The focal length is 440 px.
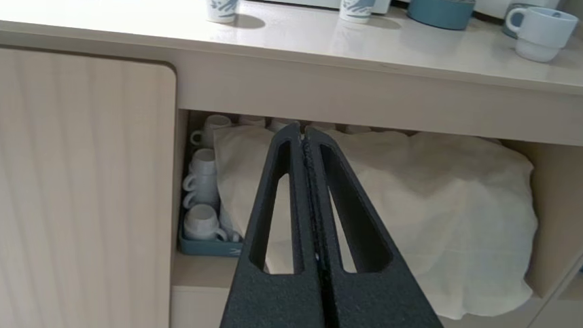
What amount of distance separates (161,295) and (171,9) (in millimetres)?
519

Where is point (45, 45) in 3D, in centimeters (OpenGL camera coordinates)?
(-32.1, 15.5, -55.8)

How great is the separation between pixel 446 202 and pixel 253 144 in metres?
0.414

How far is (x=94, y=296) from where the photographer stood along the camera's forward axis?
32.36 inches

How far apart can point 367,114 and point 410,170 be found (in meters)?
0.309

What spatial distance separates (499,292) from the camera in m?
0.986

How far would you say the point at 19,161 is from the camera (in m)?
0.639

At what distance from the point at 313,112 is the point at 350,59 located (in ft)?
0.316

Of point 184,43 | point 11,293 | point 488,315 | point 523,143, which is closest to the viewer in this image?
point 184,43

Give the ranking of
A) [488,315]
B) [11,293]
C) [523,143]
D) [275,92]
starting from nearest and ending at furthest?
[275,92], [11,293], [488,315], [523,143]

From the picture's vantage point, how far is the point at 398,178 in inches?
36.27

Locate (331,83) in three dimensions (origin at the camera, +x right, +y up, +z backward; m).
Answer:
(0.057, 0.116, -0.642)

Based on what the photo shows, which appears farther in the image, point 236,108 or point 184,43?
point 236,108

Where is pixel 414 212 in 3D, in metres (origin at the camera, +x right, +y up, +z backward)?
(0.250, -0.099, -0.929)

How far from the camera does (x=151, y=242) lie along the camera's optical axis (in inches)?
29.89

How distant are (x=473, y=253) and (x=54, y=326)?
87.3 cm

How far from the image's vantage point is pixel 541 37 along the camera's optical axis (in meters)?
0.737

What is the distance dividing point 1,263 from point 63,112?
0.344m

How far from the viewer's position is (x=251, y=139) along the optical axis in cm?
92.6

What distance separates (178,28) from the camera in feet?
1.989

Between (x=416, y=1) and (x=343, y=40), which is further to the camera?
(x=416, y=1)

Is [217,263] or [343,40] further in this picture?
[217,263]

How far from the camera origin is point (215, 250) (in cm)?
92.6
